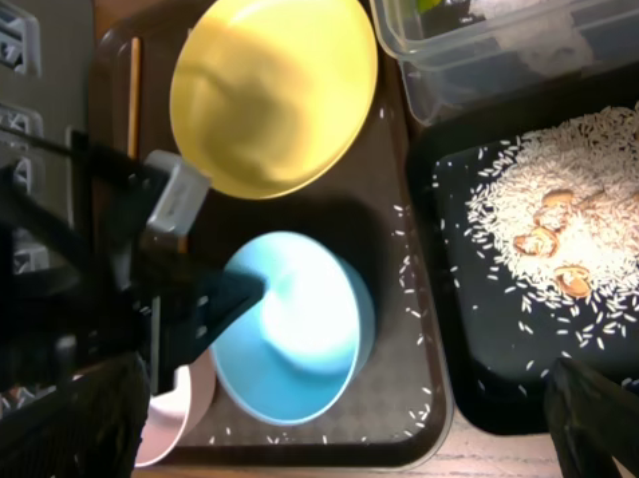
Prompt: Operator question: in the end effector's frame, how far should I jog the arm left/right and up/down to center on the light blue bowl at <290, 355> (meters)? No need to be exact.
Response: 0.04 meters to the left, 0.14 meters down

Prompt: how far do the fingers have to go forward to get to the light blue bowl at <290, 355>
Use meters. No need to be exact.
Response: 0.18 meters

